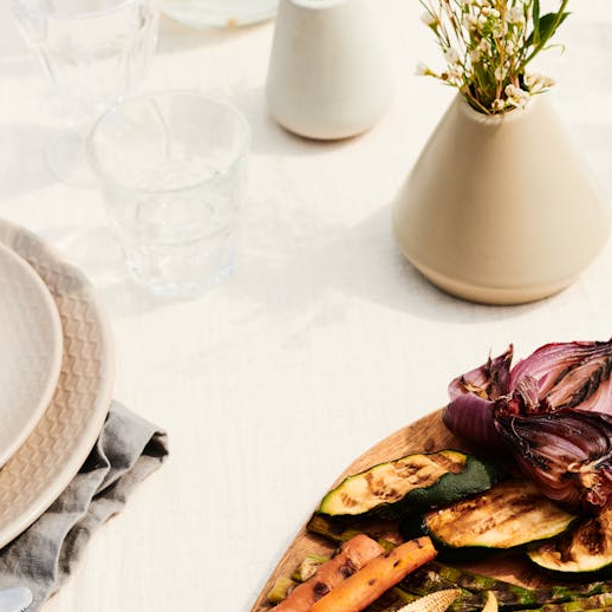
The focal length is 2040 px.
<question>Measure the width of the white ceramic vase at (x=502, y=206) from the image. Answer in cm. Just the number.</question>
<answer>11.5</answer>
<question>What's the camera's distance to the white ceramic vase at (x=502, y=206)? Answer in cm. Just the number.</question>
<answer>108.1</answer>
